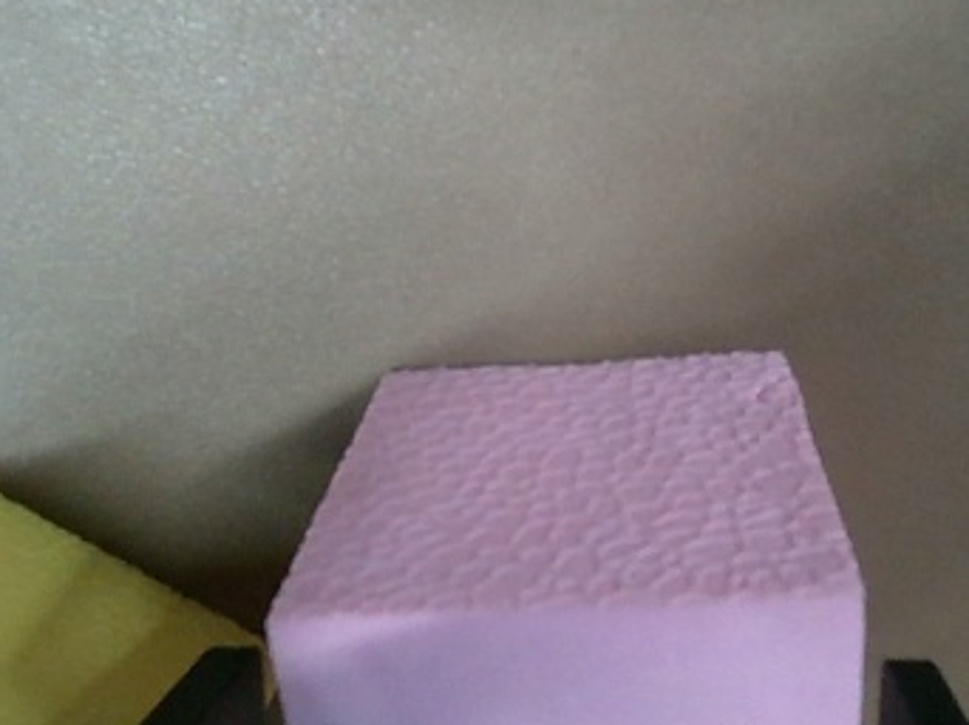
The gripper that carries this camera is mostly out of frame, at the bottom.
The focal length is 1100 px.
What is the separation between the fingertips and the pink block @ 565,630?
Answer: 6.3 centimeters, roughly.
